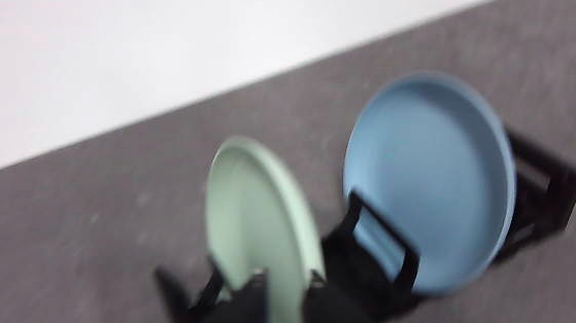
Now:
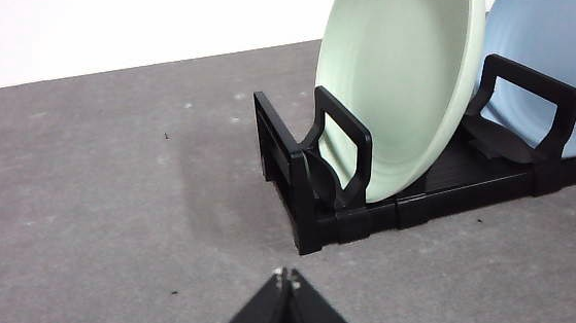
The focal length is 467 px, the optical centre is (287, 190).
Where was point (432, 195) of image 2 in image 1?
out of view
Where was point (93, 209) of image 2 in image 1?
out of view
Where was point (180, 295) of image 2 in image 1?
out of view
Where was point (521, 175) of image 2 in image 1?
[380, 312]
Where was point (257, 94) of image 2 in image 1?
[154, 272]
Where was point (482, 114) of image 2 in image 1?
[353, 235]
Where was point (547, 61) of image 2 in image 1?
[399, 189]
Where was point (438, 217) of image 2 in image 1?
out of view
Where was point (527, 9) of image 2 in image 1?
[380, 141]
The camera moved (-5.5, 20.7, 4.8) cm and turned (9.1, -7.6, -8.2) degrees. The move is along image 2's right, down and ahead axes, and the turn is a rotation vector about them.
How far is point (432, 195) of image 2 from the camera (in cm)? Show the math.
Match in image 1: out of view, so can't triangulate
Depth by eye ~ 33.6 cm
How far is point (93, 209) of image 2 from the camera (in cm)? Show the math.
Match in image 1: out of view, so can't triangulate
Depth by eye ~ 39.1 cm
